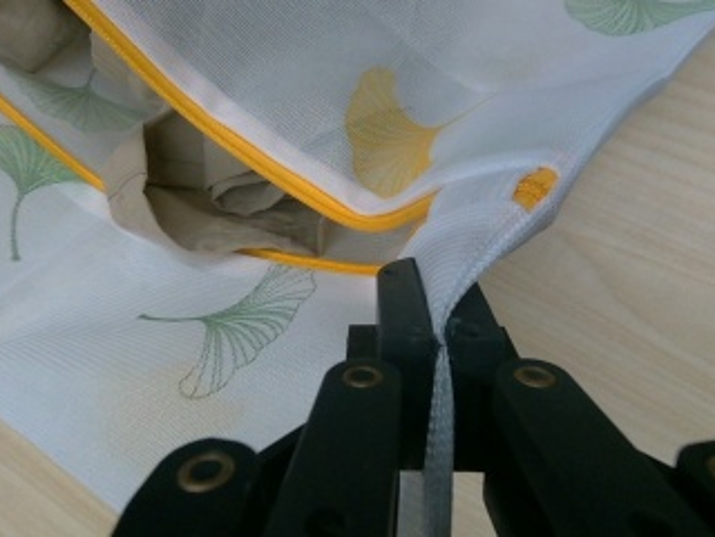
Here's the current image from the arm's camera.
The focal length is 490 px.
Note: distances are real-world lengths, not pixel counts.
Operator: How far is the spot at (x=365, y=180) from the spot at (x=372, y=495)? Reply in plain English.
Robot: About 0.166 m.
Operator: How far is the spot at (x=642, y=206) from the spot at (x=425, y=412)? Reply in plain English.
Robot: About 0.170 m.
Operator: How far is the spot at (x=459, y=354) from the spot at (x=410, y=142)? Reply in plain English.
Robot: About 0.148 m.
